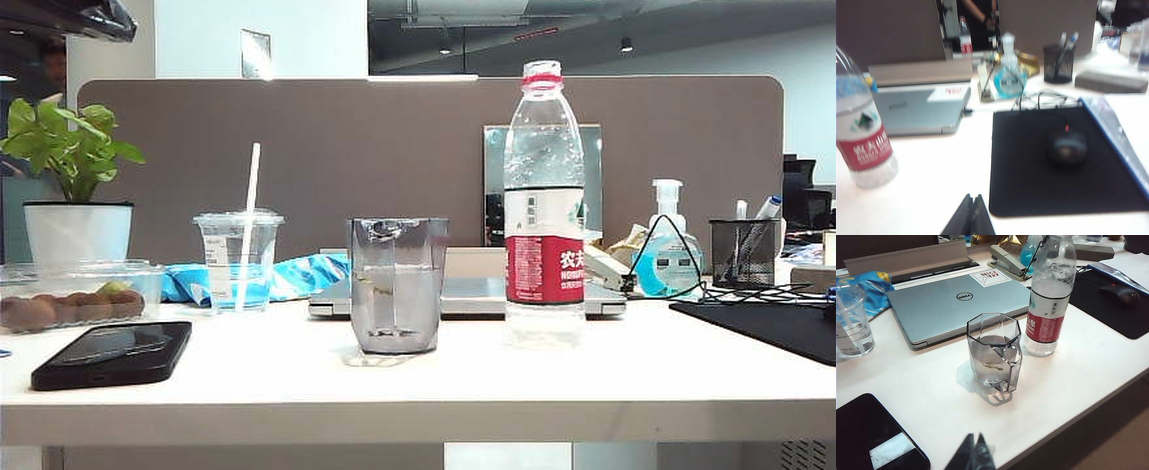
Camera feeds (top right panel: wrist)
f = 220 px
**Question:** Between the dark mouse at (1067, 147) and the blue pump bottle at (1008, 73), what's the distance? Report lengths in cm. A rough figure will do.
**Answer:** 28 centimeters

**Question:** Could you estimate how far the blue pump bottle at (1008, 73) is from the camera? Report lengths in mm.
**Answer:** 551 millimeters

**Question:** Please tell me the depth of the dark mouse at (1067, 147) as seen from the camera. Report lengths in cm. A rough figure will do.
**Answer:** 32 centimeters

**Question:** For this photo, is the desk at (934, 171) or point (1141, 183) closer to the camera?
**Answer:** point (1141, 183)

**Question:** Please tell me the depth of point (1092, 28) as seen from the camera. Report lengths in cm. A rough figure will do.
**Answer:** 74 centimeters

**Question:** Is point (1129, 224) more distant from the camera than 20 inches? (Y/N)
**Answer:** N

